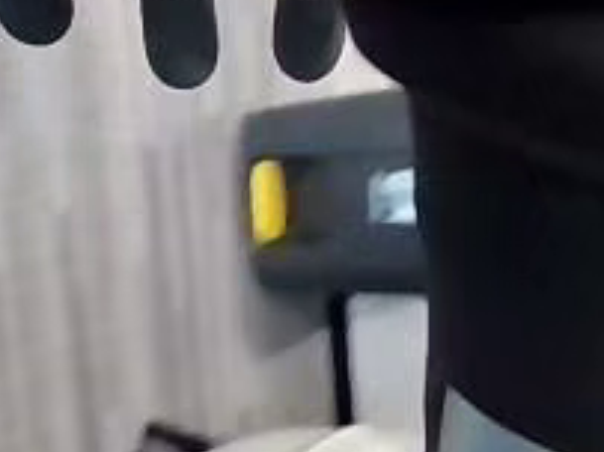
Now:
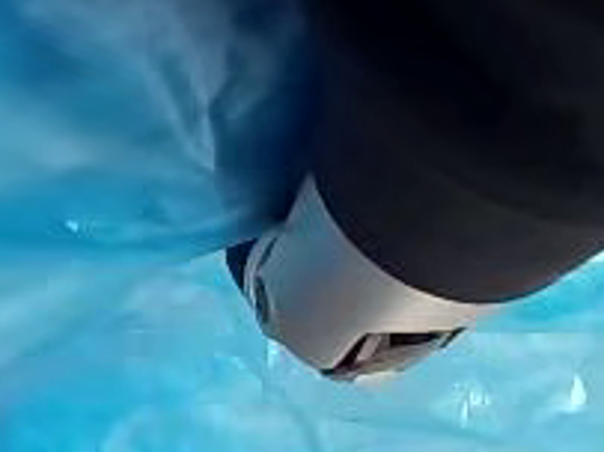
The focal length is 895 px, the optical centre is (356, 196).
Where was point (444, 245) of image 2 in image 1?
on the gripper
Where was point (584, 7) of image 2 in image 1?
on the gripper
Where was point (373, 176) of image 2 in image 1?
on the gripper
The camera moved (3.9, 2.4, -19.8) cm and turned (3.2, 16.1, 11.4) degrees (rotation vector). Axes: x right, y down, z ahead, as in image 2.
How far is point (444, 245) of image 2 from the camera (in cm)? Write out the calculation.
Same point in image 1: it moves with the camera, so can't triangulate
Estimated depth ≈ 9.7 cm
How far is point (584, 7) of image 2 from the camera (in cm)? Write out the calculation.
Same point in image 1: it moves with the camera, so can't triangulate
Estimated depth ≈ 6.6 cm
